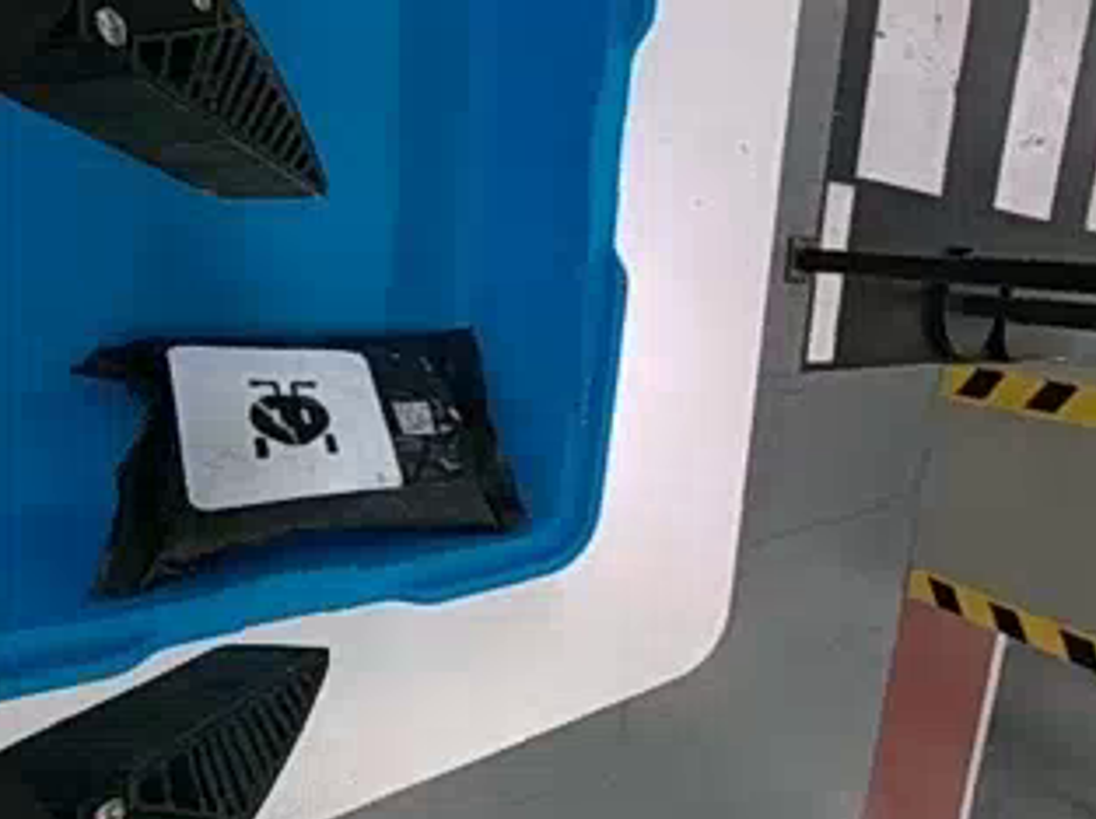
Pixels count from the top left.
With x increasing toward the image's left edge, which of the white label seen at (x=281, y=428) or the black packet seen at (x=453, y=498) has the smaller x? Answer: The black packet
If your gaze crosses the photo side to side and lands on the black packet seen at (x=453, y=498) earlier than the white label seen at (x=281, y=428), which edge is it heading toward, left or right? Answer: Left
